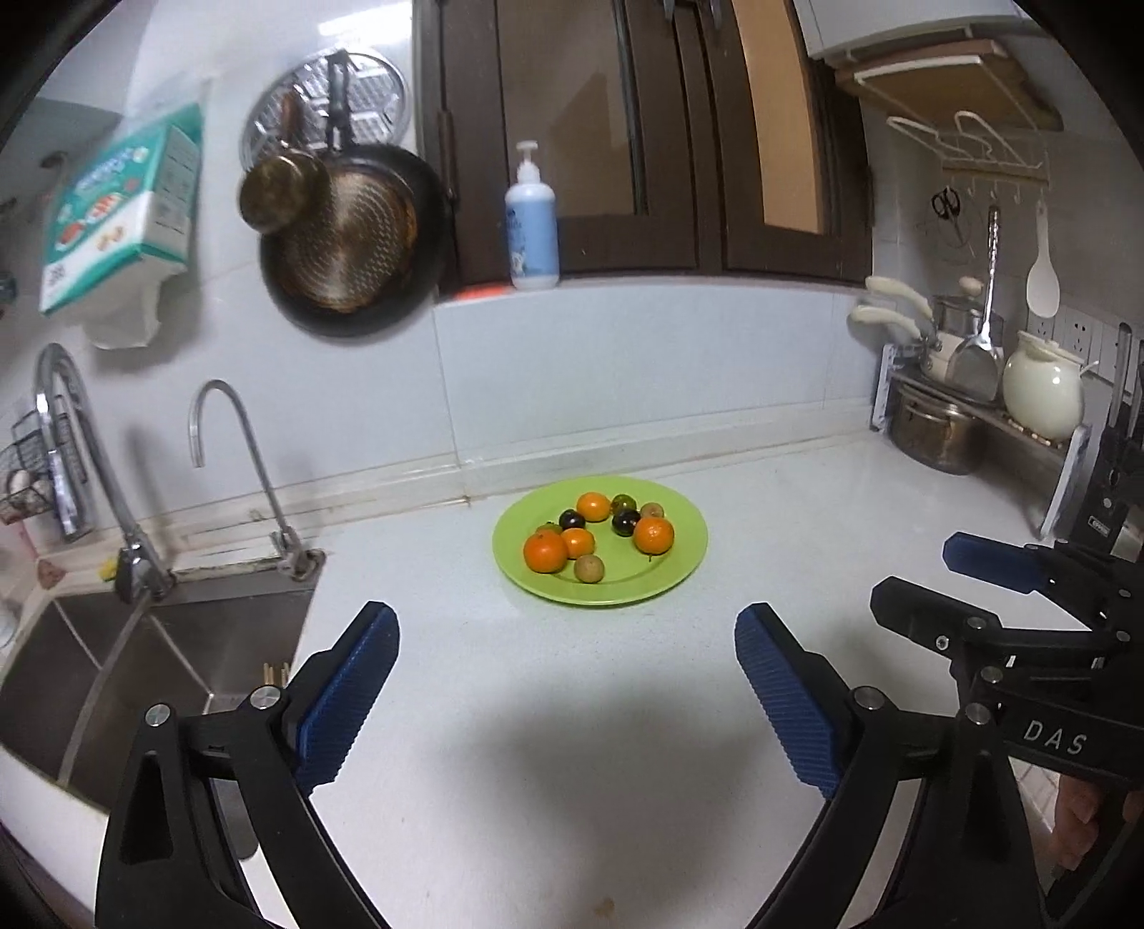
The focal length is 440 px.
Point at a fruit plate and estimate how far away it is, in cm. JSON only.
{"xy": [673, 565], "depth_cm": 39.5}
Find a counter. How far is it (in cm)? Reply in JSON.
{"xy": [573, 715], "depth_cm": 28.1}
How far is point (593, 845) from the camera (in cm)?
19.4
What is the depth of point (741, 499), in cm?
51.3
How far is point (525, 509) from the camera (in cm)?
49.8
